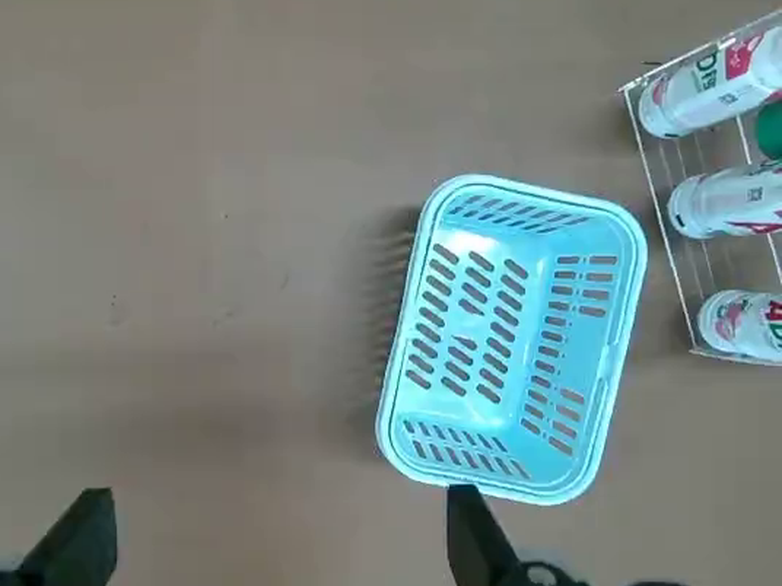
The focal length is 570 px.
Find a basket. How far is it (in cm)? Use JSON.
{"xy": [524, 282], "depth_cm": 63.4}
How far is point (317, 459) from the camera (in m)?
0.642
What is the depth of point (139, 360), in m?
0.635
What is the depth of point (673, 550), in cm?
65.0
